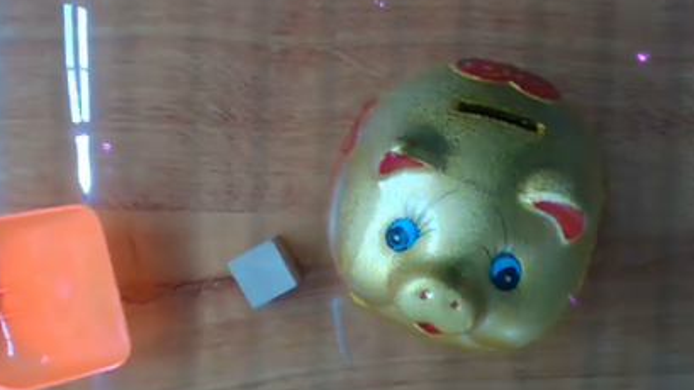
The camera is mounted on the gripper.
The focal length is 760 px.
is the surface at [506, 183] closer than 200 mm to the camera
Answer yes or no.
no
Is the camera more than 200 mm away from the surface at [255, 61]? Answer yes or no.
yes
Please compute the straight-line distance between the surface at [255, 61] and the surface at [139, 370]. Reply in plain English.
The surface at [255, 61] and the surface at [139, 370] sit about 20.3 cm from each other.
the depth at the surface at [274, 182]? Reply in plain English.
From the lens, the surface at [274, 182] is about 46.4 cm away.
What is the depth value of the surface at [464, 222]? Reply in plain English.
The depth of the surface at [464, 222] is 31.5 cm.
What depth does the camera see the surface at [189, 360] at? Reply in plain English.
Measured from the camera, the surface at [189, 360] is 46.8 cm away.
